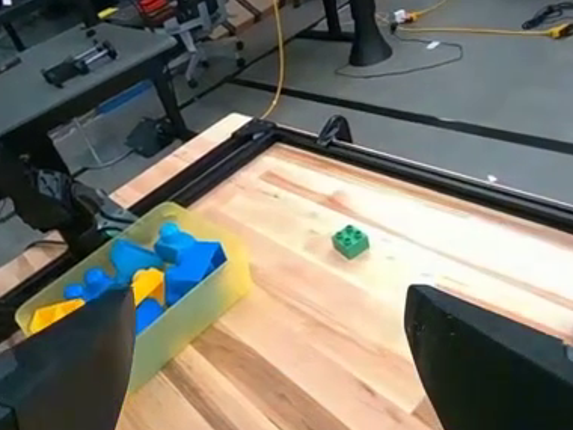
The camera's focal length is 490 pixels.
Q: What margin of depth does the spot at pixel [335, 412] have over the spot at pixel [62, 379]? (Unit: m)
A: It's 0.39 meters deeper.
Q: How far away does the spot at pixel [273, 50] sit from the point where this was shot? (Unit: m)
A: Roughly 3.93 meters from the viewpoint.
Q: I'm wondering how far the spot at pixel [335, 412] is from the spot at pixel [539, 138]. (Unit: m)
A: About 2.09 meters apart.
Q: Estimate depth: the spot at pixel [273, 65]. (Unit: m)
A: Depth: 3.68 meters.
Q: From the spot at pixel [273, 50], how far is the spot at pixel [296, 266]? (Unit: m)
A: ~3.58 meters
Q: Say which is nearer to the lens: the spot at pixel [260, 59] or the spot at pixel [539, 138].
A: The spot at pixel [539, 138].
